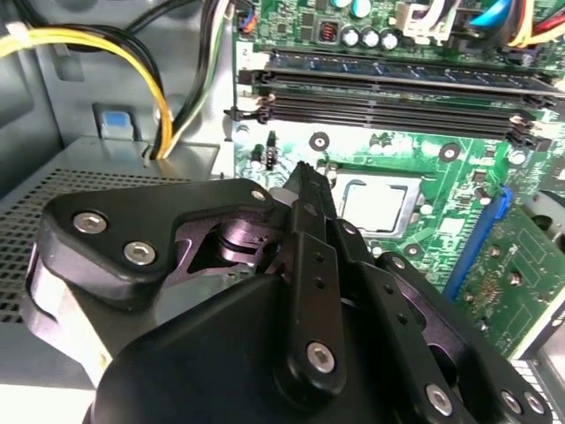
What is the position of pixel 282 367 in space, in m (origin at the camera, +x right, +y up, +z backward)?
(0.000, -0.028, -0.063)

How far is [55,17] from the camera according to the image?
17.7 centimetres

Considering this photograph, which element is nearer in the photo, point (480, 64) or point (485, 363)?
point (485, 363)

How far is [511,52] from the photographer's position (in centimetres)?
14.9

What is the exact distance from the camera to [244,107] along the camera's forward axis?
173mm

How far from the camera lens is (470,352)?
0.094 m

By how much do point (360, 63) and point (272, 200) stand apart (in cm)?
8.7

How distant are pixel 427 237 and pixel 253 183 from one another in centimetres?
16.1

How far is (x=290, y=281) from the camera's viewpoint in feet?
0.273

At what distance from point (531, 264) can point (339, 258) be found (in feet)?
0.426

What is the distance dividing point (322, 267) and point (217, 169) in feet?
0.480

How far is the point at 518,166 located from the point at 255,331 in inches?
7.92

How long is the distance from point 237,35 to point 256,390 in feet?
0.525

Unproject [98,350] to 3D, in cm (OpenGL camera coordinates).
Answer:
(-3.4, -2.6, -6.4)

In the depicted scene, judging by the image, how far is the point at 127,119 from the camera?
207 mm

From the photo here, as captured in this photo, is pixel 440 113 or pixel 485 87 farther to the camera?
pixel 440 113

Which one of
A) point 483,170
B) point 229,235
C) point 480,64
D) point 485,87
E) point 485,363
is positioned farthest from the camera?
point 483,170

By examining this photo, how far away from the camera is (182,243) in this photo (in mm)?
95

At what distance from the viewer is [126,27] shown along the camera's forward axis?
17.6 cm

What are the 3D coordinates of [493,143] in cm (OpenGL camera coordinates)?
(12.0, 3.7, -19.6)

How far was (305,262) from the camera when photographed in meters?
0.089

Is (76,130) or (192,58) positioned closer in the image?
(192,58)

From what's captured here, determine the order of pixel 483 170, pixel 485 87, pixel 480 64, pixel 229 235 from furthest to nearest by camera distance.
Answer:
pixel 483 170, pixel 480 64, pixel 485 87, pixel 229 235
